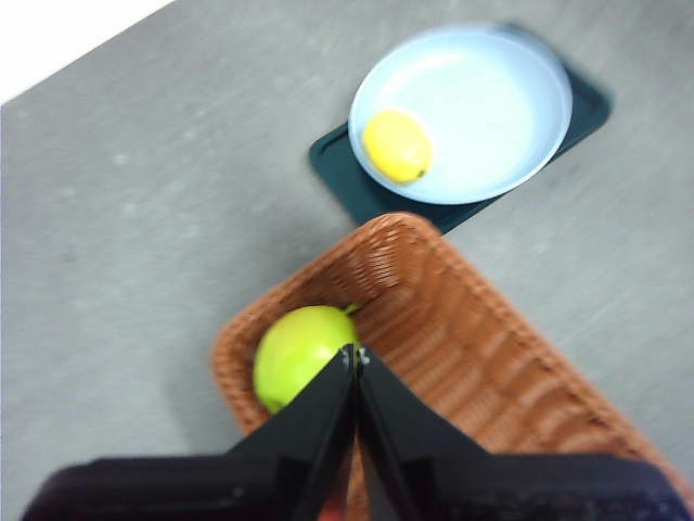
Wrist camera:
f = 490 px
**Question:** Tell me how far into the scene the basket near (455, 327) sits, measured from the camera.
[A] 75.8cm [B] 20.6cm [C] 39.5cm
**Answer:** C

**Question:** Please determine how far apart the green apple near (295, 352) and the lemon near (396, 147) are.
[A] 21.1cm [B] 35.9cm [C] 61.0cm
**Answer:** A

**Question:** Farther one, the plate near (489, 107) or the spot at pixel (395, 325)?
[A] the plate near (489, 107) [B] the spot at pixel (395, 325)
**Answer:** A

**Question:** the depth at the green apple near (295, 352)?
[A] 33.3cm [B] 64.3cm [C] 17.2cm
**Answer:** A

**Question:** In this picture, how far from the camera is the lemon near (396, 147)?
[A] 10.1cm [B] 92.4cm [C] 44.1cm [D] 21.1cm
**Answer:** C

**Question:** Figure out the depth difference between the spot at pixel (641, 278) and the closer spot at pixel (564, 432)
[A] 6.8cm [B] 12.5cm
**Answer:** A

